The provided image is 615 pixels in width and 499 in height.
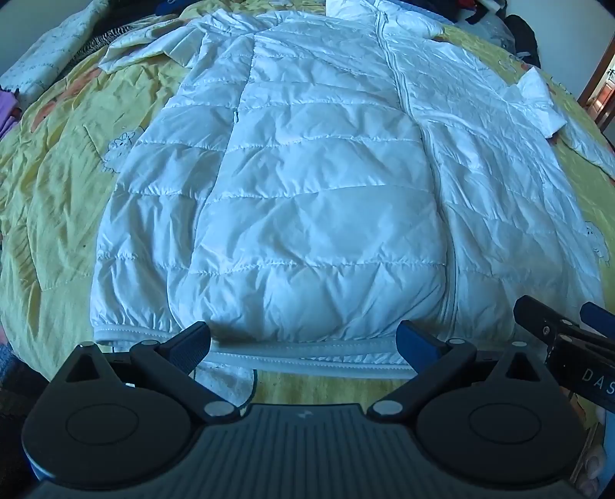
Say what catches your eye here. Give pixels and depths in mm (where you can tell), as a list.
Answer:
- white quilted puffer jacket (307, 184): 192 mm
- yellow bedspread (50, 191)

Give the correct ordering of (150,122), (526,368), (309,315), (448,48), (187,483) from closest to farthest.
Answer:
(187,483) < (526,368) < (309,315) < (150,122) < (448,48)

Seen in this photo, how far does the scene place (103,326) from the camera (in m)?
0.14

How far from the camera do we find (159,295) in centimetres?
16.2

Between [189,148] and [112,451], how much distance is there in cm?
23.5

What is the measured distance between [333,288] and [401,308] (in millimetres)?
40

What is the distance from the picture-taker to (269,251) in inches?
6.37

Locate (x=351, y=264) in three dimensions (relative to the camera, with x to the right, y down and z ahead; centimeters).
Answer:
(2.6, 0.5, 15.6)

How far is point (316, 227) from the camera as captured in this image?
0.558ft

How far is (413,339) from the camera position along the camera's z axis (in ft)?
0.38

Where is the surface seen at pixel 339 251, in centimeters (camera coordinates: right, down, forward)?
(2.0, -0.2, 16.0)

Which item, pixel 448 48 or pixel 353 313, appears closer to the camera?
pixel 353 313

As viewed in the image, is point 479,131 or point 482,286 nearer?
point 482,286

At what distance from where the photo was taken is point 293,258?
0.522ft

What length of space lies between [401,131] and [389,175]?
70 mm

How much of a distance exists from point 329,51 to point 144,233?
323mm

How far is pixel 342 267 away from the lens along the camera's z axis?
155mm

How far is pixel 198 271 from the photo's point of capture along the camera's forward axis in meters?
0.16
